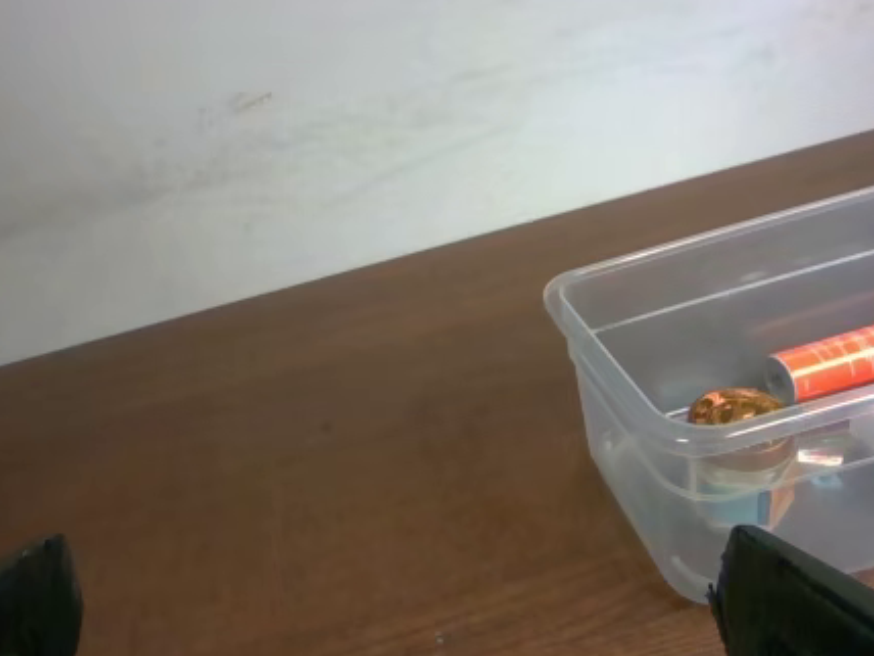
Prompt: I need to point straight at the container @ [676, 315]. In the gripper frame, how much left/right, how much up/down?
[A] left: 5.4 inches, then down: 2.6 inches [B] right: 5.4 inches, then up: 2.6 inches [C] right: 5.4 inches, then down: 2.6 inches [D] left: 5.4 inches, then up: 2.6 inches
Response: C

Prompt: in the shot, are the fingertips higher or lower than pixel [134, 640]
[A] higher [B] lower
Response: A

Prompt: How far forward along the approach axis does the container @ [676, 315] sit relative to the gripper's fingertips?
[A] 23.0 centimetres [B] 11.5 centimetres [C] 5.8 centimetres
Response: A

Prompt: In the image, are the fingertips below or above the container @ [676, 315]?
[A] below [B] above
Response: A

